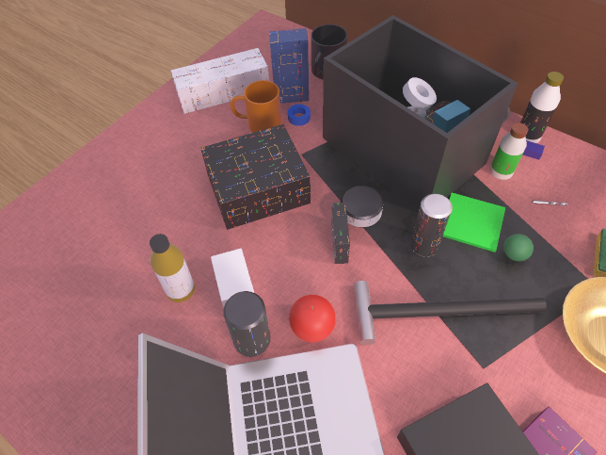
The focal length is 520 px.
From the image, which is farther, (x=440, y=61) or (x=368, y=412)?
(x=440, y=61)

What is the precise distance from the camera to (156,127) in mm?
1211

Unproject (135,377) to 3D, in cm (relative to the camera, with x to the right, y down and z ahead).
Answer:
(-28.3, 25.3, 87.5)

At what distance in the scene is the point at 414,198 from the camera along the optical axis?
104.1 centimetres

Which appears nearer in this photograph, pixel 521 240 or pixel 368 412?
pixel 368 412

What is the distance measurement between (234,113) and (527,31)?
2.285 feet

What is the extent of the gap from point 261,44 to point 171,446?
3.450ft

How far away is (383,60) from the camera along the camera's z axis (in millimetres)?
1134

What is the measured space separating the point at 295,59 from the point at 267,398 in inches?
28.37

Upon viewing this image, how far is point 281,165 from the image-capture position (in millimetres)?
1019

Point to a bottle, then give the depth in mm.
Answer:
(509,152), 1032 mm

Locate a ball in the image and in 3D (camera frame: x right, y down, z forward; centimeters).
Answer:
[518, 247], at (39.0, 3.5, 94.7)

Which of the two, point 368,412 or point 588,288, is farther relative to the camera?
point 588,288

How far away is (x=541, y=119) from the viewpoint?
3.573 feet

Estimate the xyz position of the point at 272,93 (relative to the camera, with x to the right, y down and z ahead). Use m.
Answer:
(-0.070, -0.306, 1.170)

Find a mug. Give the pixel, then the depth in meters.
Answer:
(325, 38), 1.286 meters

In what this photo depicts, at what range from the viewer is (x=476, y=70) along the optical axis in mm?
979

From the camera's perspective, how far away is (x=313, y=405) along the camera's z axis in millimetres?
832

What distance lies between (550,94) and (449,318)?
0.51 metres

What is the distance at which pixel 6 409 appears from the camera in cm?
84.9
